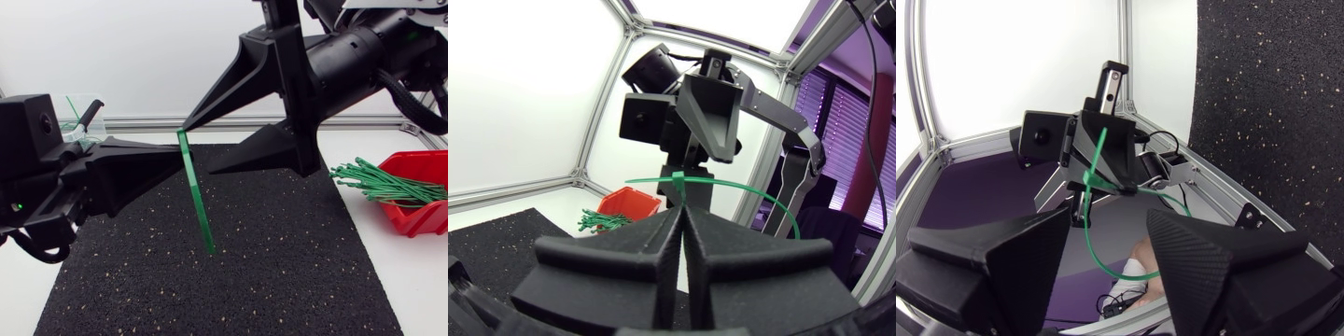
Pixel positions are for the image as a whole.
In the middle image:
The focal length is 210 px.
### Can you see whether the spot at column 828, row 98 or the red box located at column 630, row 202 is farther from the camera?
The spot at column 828, row 98, it's more distant.

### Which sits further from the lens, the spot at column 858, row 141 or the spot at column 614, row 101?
The spot at column 858, row 141 is further away.

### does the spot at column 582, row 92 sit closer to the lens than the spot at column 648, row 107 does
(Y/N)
N.

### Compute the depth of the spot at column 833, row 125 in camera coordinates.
2.07 m or so.

